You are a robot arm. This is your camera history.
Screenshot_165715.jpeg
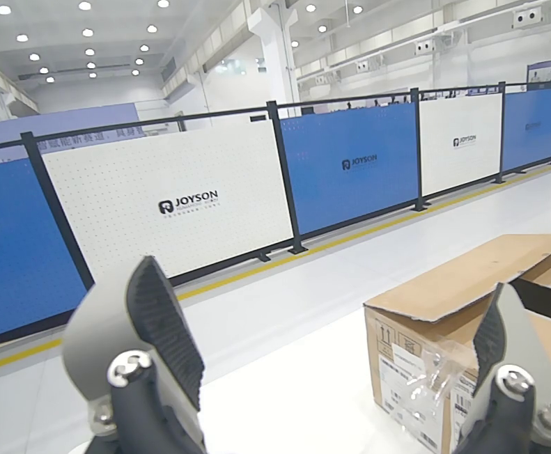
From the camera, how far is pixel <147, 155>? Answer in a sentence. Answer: It's about 7.3 ft away.
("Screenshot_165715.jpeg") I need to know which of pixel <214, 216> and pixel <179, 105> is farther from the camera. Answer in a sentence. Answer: The more distant is pixel <179, 105>.
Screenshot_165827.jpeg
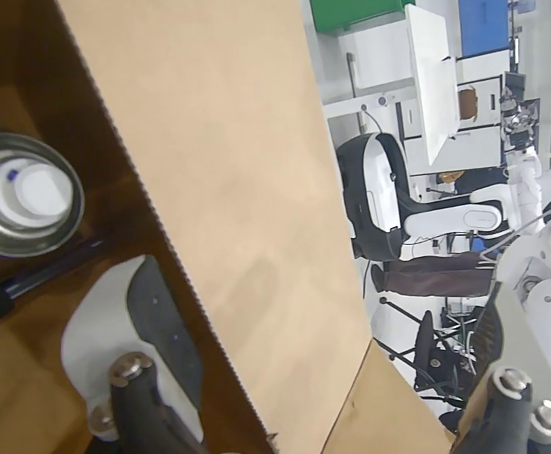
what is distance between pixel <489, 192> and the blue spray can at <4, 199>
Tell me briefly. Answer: Best guess: 6.4 ft.
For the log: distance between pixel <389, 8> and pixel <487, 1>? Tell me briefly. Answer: Somewhere around 15.6 ft.
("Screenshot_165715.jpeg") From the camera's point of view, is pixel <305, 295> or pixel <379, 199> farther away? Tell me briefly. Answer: Pixel <379, 199>.
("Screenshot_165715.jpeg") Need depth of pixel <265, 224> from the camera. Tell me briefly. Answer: About 8.6 ft.
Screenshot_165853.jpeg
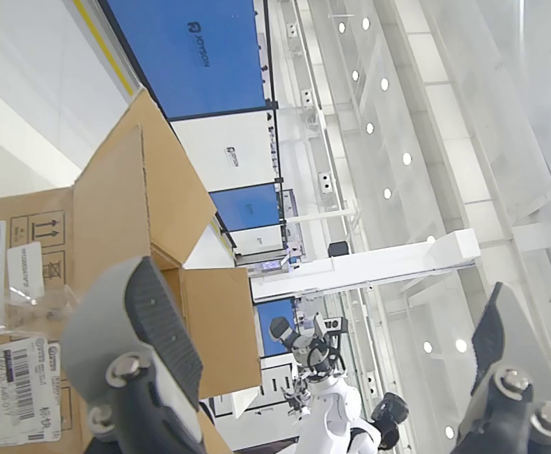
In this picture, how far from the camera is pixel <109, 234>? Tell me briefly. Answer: 0.9 ft or so.
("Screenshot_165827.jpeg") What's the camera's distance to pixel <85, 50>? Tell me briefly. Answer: Looks like 0.3 ft.
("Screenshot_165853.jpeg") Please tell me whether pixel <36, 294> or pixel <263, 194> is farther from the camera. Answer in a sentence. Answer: Pixel <263, 194>, it's more distant.
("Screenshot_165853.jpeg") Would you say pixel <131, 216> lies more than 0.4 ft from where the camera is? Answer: Yes.
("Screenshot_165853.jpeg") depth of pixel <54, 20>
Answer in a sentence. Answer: That's 6.2 ft.
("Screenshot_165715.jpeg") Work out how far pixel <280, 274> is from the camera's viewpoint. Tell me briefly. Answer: Depth: 8.0 ft.
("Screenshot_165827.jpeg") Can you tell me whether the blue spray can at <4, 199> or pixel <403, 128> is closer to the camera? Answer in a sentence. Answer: The blue spray can at <4, 199> is closer to the camera.
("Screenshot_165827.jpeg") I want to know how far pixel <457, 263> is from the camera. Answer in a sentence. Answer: Pixel <457, 263> sits about 7.6 ft away.
